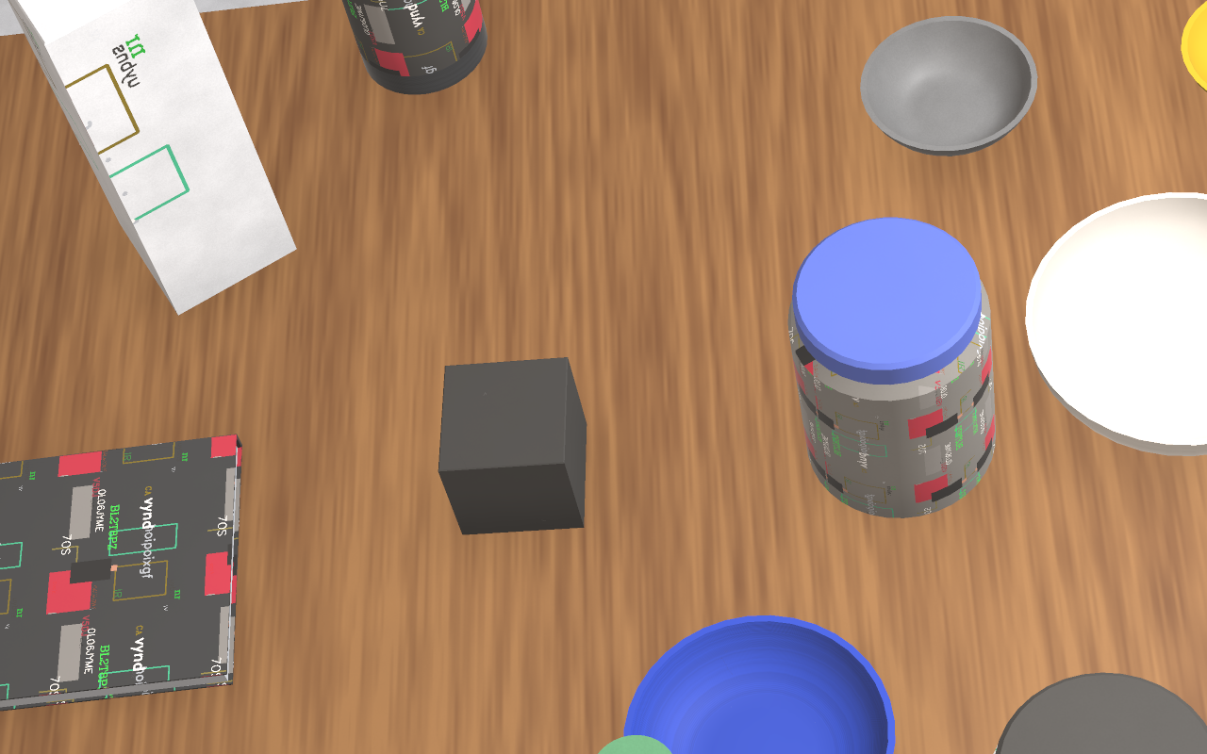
Between the jar at (894, 367) and the bowl at (949, 85), the nearer to the camera turns out to be the jar.
The range from the camera to the block at (513, 446) is 114.8 centimetres.
The camera sees the spot at pixel (1105, 331) at a depth of 119.8 centimetres.
